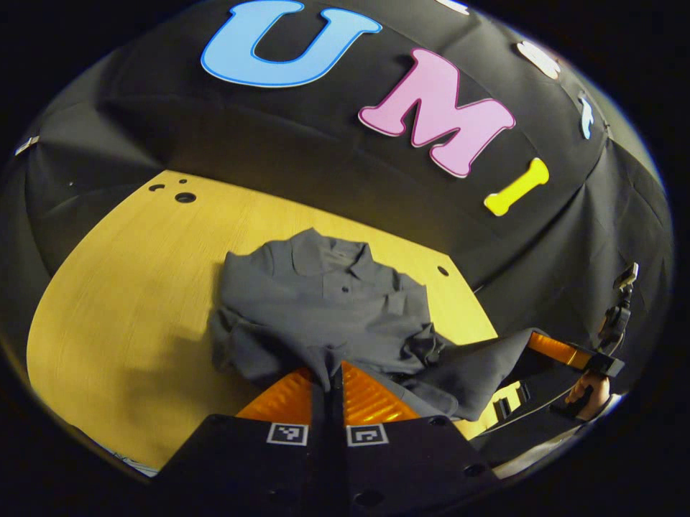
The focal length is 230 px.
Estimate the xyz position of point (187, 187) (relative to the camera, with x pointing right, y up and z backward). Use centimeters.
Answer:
(-41.8, 22.3, -48.4)

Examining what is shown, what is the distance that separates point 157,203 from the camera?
39.5 cm

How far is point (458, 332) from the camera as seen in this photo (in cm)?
55.2

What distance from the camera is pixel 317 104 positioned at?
1.242 feet

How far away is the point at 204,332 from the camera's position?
0.264 meters

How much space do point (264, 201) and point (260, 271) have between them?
0.291 meters

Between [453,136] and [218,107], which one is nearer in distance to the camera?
[218,107]

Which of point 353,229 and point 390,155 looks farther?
point 353,229

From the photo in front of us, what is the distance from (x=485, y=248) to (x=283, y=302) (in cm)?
85.4

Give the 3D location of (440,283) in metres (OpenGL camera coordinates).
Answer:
(0.313, -0.090, -0.705)

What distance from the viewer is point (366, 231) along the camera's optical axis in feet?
2.289

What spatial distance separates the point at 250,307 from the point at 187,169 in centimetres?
48.4

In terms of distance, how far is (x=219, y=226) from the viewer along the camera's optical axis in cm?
44.3

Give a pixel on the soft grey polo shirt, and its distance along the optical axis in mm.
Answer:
(323,301), 413 mm

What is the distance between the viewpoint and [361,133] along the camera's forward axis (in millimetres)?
451

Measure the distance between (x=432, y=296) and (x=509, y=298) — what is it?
556 mm

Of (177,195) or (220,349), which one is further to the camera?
(177,195)

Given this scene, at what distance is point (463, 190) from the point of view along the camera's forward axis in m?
0.599
